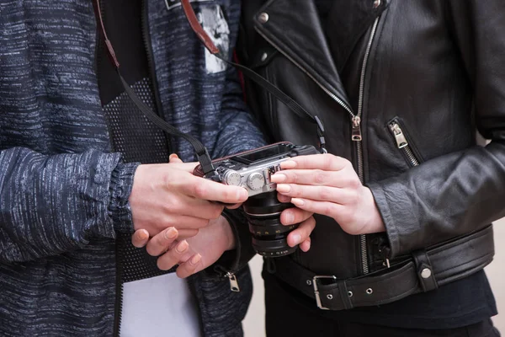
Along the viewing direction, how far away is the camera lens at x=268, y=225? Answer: 1.49 m
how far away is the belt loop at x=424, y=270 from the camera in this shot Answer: 1.55 m
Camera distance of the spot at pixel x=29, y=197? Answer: 1.45 m
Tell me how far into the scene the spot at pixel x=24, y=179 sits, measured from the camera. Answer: 1.46 m
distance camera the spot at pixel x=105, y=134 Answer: 1.55 m
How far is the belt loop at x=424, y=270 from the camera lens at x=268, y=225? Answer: 0.25 m
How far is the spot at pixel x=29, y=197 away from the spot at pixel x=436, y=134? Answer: 0.60 m
